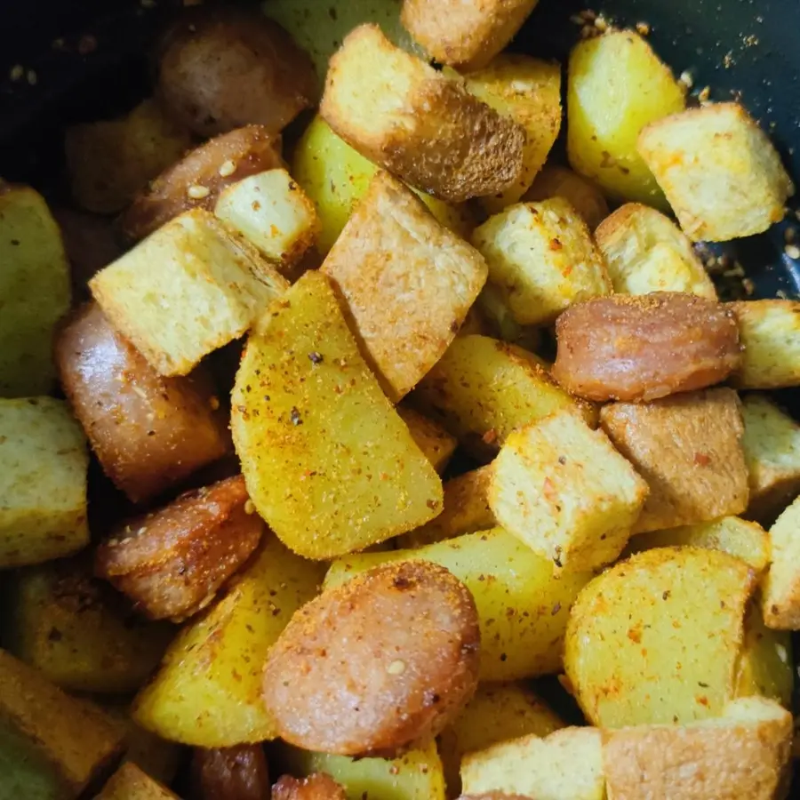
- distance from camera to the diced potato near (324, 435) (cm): 20.6
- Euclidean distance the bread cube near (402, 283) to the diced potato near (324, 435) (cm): 2.5
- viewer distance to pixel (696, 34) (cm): 22.3
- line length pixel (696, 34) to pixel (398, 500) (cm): 8.5
